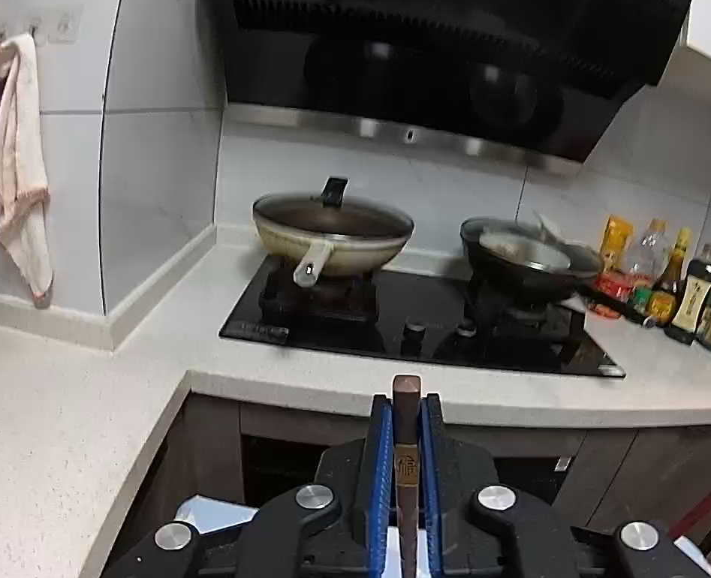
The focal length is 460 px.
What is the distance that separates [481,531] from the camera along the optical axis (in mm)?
72

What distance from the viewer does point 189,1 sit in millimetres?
683

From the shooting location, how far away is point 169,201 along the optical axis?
84.5 cm

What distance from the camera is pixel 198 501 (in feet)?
1.568

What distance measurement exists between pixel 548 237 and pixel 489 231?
12.7cm

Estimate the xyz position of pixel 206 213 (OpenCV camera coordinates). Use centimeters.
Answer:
(-37.4, -18.6, 110.5)

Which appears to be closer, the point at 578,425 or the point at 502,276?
the point at 578,425

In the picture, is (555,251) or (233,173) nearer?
(555,251)

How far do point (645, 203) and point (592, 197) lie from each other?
186 millimetres

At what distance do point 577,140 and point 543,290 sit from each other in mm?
420

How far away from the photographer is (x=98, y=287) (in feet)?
2.037

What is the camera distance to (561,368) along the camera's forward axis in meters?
0.787

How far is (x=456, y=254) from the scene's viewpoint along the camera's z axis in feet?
3.938

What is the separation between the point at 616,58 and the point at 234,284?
90.1 centimetres

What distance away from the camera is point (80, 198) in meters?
0.570

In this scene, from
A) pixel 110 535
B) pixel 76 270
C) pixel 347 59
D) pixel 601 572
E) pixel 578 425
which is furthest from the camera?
pixel 347 59

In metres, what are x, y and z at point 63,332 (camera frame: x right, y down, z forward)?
(-0.472, 0.068, 0.634)
